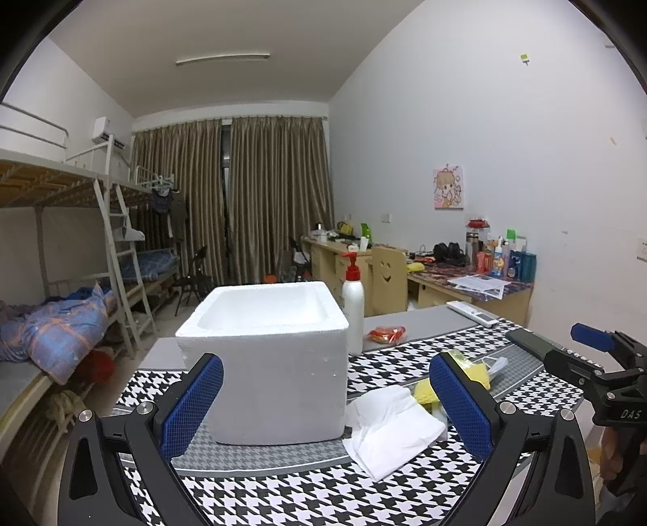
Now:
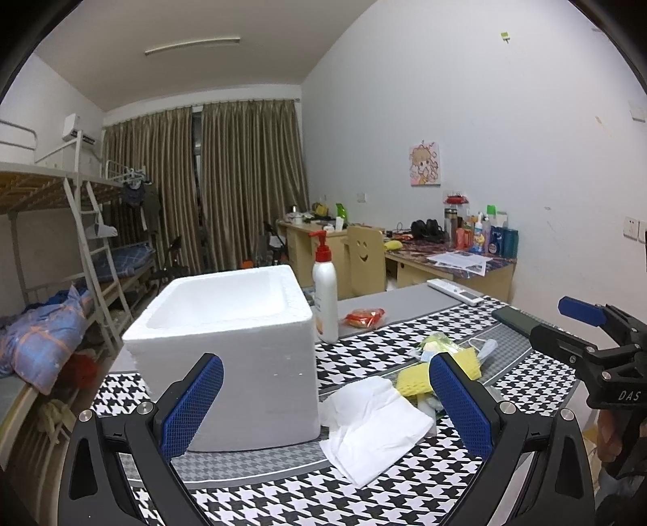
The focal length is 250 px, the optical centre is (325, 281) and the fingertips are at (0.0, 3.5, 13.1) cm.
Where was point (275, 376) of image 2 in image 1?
[311, 375]
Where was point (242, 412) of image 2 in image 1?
[277, 407]
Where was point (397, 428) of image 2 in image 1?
[412, 430]
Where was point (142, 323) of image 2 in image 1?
[193, 323]
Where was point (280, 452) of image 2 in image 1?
[306, 448]
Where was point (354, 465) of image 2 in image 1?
[372, 461]
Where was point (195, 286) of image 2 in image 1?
[235, 294]
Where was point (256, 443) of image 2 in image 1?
[284, 438]
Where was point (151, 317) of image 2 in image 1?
[201, 318]
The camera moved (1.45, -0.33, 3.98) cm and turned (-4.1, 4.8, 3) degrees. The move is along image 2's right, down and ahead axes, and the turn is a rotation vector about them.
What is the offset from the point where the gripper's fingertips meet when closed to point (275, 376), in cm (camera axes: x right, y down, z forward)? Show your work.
Match in image 1: (311, 375)
Lens distortion: too large to triangulate
Depth by eye ≈ 19.8 cm
Right of the camera ≈ -4.3 cm
Down from the camera ≈ 8.0 cm
Offset = (right, down, depth) - fingertips = (-4.3, 8.0, 19.8) - (0.0, 3.5, 13.1) = (-4.3, 4.5, 6.7) cm
If I closed now, would that point be between the fingertips? no
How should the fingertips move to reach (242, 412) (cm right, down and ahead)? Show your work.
Match in image 1: (277, 407)
Lens distortion: too large to triangulate
Depth by eye ≈ 20.2 cm
Right of the camera ≈ -7.8 cm
Down from the camera ≈ 12.2 cm
Offset = (right, down, depth) - fingertips = (-7.8, 12.2, 20.2) - (0.0, 3.5, 13.1) = (-7.8, 8.7, 7.1) cm
If I closed now, would that point be between the fingertips? no
